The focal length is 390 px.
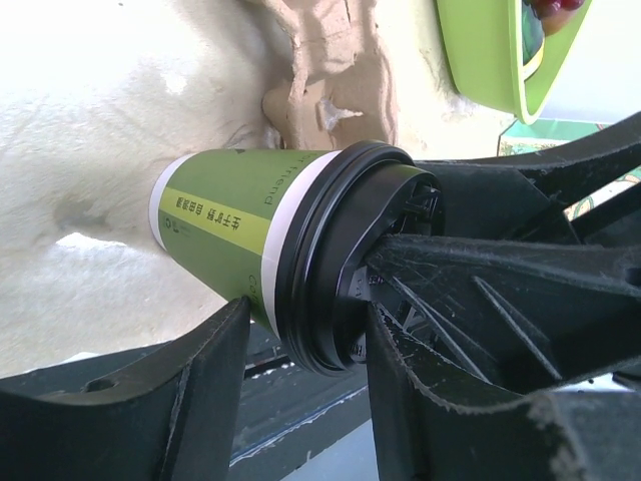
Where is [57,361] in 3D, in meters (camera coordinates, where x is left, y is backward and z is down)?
(0.123, -0.176, 0.054)

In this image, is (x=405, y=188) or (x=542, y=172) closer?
(x=405, y=188)

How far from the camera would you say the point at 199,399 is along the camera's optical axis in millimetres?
86

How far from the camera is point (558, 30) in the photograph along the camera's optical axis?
1.492 feet

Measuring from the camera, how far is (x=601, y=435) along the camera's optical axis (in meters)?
0.031

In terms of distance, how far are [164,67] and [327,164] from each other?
0.107 metres

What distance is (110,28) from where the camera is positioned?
0.519 ft

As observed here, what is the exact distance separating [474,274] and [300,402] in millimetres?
254

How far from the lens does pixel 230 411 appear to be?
116mm

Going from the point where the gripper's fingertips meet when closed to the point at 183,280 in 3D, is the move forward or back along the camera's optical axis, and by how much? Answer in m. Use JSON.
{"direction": "forward", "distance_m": 0.069}

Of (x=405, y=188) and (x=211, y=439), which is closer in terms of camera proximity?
(x=211, y=439)

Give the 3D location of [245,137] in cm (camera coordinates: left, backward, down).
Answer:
(4.7, -22.6, -6.1)

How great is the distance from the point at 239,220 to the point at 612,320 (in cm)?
12.7

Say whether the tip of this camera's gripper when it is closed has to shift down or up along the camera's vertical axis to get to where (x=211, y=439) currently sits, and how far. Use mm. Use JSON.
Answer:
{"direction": "down", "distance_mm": 24}

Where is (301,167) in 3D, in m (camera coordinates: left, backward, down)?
(0.009, -0.134, -0.026)

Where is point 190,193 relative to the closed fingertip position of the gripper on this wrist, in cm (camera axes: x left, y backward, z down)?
(5.0, -1.9, -4.6)

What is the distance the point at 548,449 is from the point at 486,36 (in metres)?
0.372

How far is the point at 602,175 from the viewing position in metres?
0.162

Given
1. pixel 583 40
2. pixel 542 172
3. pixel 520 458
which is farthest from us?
pixel 583 40

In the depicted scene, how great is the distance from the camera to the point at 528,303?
0.127 metres

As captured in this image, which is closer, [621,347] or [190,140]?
[621,347]

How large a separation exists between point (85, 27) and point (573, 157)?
8.04 inches

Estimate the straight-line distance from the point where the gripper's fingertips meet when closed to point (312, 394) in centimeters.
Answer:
22.7

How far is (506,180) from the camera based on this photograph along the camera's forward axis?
16.6 cm

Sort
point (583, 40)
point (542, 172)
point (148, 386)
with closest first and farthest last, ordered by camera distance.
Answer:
point (148, 386)
point (542, 172)
point (583, 40)

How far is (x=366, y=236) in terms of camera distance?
0.120 meters

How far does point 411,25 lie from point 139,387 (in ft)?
1.147
